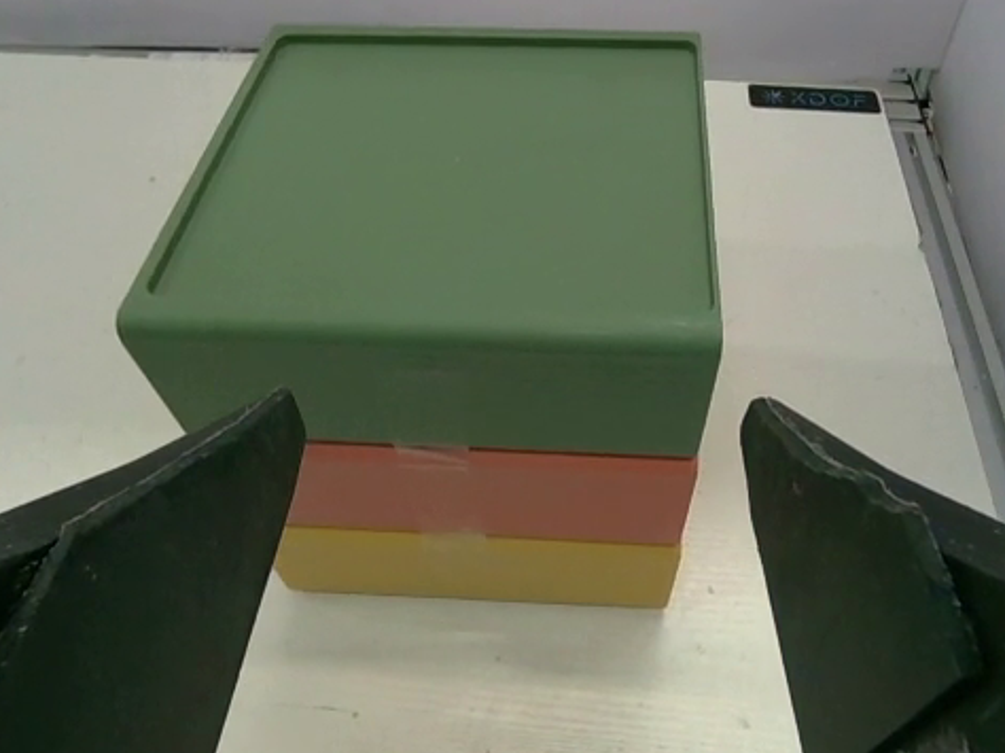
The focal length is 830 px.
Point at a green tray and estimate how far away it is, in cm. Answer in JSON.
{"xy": [442, 234], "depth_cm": 29.6}
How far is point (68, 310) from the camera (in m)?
0.565
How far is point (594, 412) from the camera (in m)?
0.296
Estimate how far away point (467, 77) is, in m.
0.360
